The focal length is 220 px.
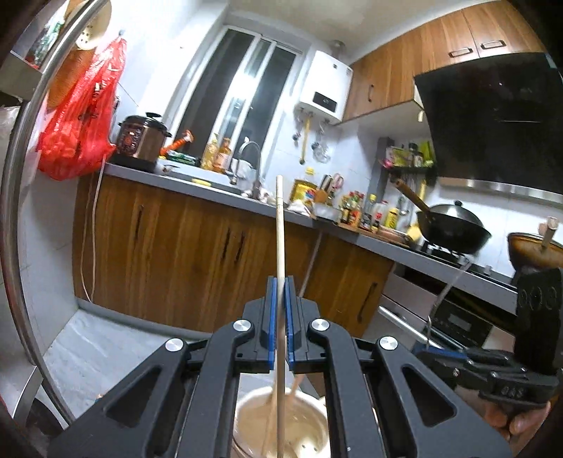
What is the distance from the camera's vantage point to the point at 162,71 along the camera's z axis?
38.59 inches

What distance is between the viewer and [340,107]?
1389mm

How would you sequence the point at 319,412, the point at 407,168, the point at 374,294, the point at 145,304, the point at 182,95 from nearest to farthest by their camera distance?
the point at 319,412 → the point at 374,294 → the point at 145,304 → the point at 407,168 → the point at 182,95

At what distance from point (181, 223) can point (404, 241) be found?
3.756 ft

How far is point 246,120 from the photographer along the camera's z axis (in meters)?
1.514

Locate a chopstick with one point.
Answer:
[280,233]

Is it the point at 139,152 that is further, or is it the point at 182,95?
the point at 182,95

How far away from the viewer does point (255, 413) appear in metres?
0.131

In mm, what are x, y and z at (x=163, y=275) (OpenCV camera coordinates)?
(-520, 200, 866)

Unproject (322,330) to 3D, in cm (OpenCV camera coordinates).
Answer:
(1.6, 3.8, 7.5)

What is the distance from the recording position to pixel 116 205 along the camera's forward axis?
73.9cm

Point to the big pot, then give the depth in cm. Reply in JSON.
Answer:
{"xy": [310, 409], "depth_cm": 13.8}

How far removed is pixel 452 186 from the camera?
90.7cm

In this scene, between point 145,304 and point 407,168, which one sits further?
point 407,168

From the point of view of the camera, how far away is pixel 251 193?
1331mm

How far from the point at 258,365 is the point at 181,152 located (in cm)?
161.2

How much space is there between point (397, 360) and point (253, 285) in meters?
0.993

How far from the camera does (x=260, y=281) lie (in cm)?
101.7

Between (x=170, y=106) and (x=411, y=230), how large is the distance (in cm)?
174.0
